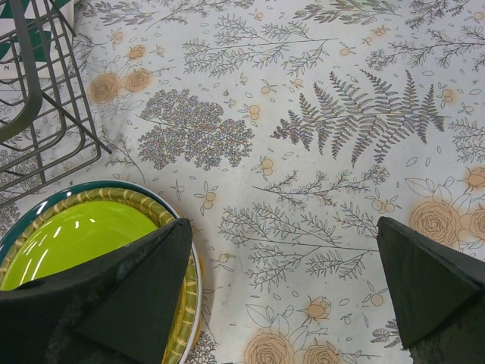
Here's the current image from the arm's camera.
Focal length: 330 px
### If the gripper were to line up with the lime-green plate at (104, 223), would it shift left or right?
left

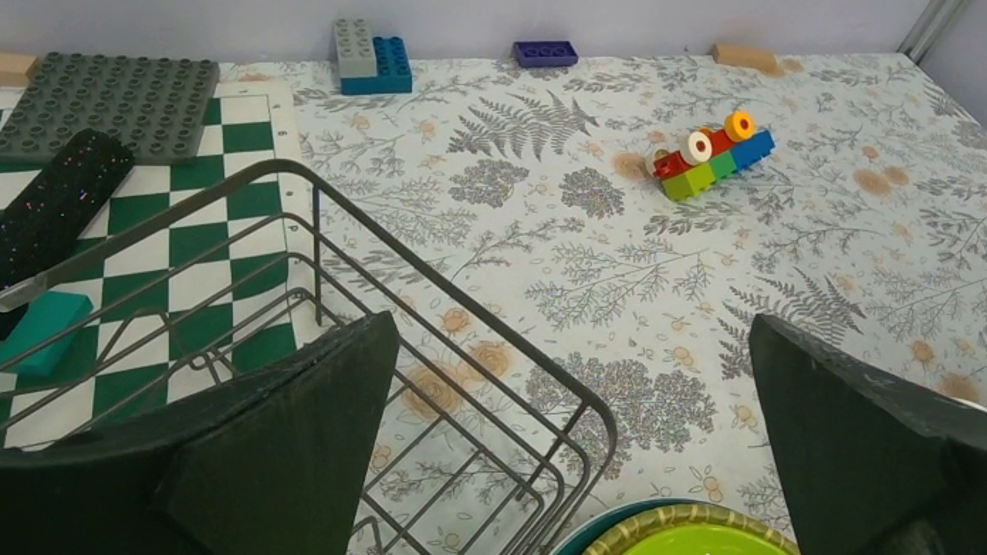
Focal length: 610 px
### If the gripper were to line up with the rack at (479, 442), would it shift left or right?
left

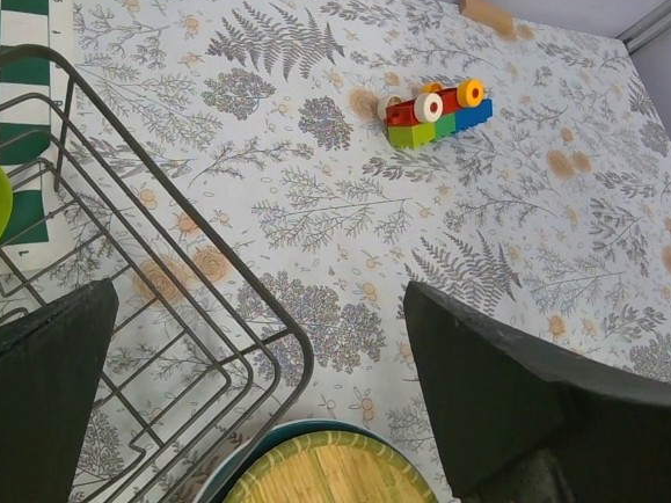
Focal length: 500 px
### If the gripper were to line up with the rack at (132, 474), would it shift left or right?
left

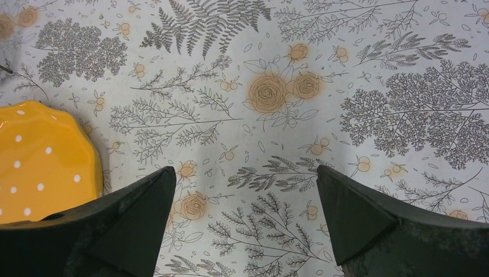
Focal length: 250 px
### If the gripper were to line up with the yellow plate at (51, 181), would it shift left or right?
left

